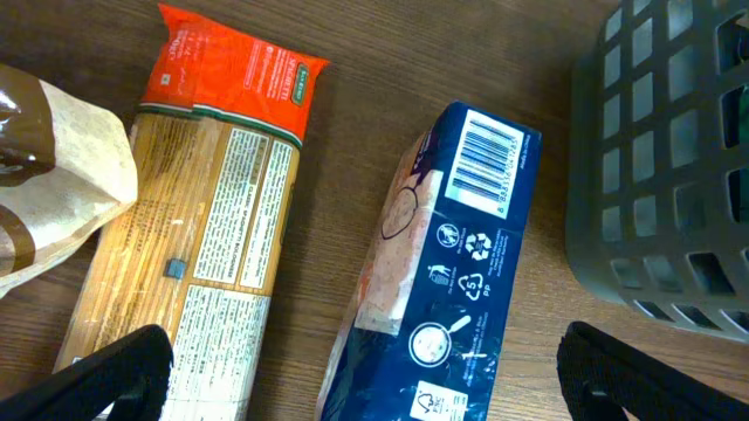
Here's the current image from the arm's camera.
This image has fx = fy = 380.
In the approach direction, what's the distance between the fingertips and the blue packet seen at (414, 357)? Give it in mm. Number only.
38
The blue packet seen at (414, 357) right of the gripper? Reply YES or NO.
YES.
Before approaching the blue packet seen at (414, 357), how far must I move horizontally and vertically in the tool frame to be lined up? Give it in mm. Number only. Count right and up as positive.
[16, -44]
